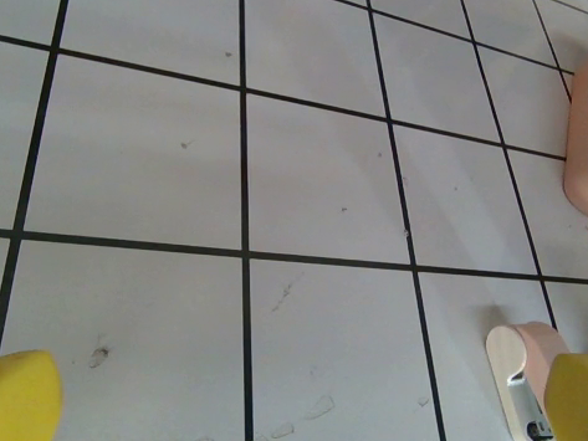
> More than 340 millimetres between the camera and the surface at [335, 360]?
no
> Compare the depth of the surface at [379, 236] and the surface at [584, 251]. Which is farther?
The surface at [584, 251] is farther.
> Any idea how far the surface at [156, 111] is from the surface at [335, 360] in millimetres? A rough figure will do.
Just about 154 millimetres.
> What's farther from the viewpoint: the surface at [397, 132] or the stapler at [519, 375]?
I'd go with the surface at [397, 132].
